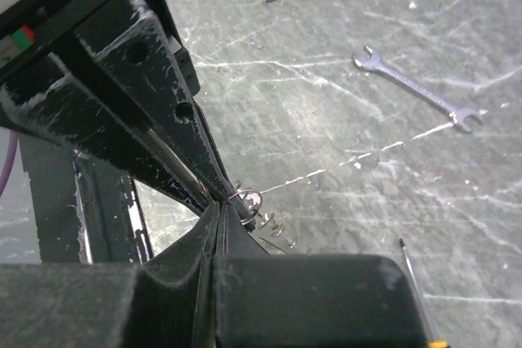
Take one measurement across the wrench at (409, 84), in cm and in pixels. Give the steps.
Actual size ≈ 14.0 cm
Opposite edges: (367, 59), (467, 119)
Apparent size = √((467 − 367)² + (119 − 59)²) = 117 px
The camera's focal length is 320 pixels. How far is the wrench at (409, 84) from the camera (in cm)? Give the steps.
Distance from the camera = focal length × actual size / apparent size = 320 × 14.0 / 117 = 38.3 cm
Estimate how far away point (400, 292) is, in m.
0.032
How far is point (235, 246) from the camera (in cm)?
9.1
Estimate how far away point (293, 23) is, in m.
0.439
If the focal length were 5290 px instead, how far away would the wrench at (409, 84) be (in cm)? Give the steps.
Distance from the camera = focal length × actual size / apparent size = 5290 × 14.0 / 117 = 633.0 cm
